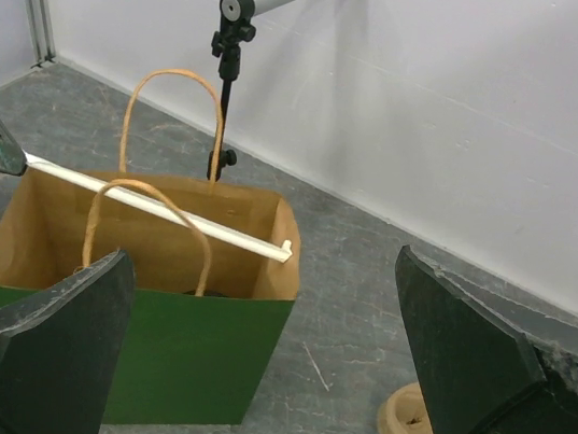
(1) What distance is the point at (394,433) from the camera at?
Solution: ~49.3 cm
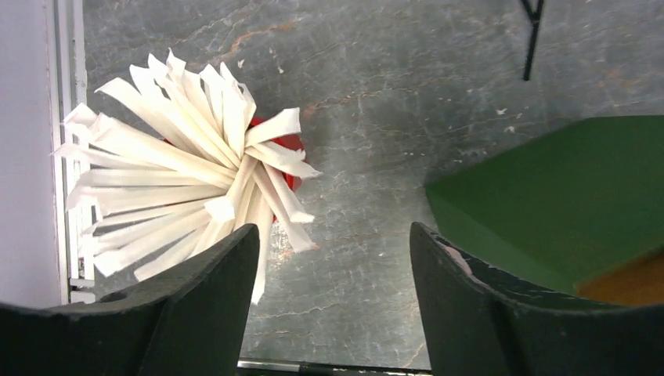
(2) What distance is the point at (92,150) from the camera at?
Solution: ~20.6 cm
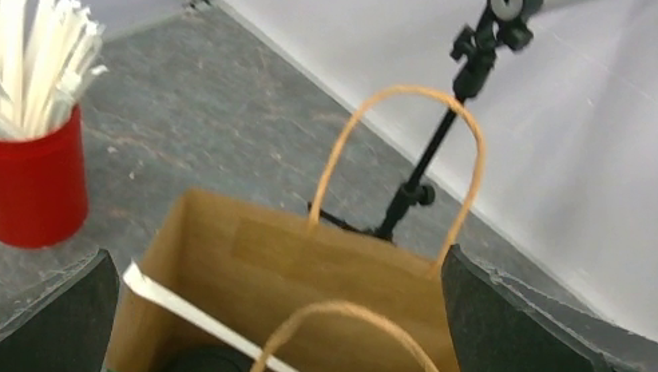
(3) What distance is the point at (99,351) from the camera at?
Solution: ~13.1 cm
